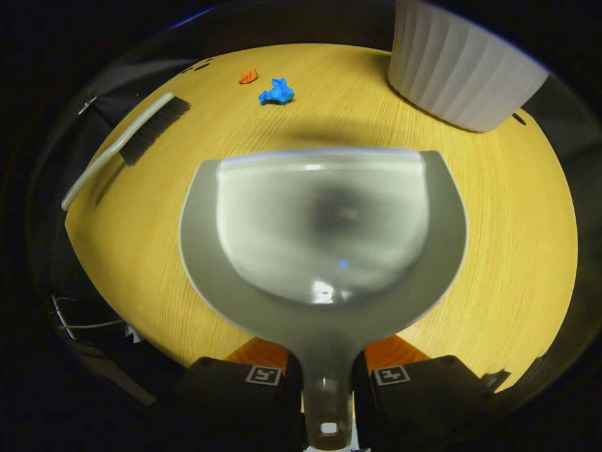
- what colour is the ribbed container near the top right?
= white or light grey
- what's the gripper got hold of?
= a grey dustpan
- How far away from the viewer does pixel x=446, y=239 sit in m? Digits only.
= 0.121
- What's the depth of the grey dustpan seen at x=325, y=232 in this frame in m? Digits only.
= 0.158
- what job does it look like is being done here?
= sweeping up scraps
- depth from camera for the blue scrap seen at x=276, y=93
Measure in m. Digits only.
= 0.200
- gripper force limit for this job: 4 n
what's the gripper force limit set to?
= the gripper force limit is set to 4 n.
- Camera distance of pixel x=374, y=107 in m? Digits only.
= 0.195
